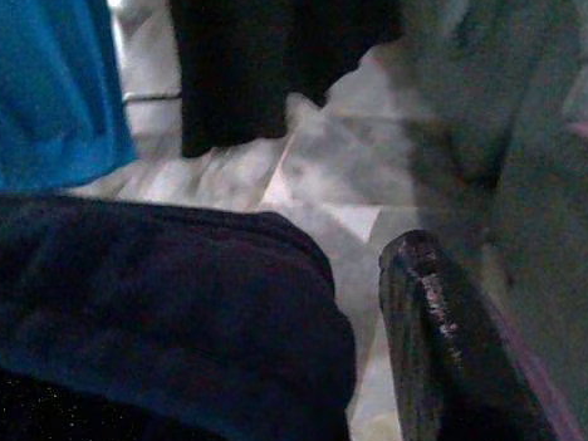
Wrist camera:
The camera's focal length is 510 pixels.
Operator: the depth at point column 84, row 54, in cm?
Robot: 78 cm
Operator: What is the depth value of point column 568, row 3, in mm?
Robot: 616 mm
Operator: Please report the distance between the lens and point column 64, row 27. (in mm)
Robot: 743 mm
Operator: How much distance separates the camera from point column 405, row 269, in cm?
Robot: 8 cm
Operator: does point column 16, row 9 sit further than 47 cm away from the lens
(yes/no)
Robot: yes
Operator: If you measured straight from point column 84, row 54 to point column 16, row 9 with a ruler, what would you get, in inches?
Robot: 4 in
